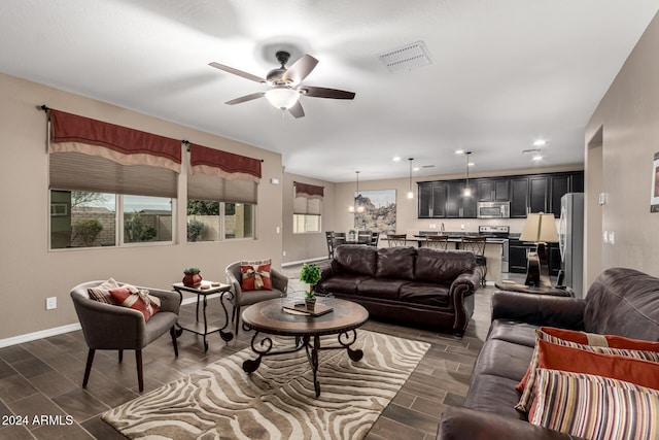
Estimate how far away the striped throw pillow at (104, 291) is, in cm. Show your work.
Edges: (88, 287), (118, 287)
Physical span ~ 22.8 cm
Span in the image = 118 - 88 = 30 px
Focal length ~ 320 px
Depth = focal length * physical span / span in the image = 320 * 22.8 / 30 = 243.2 cm
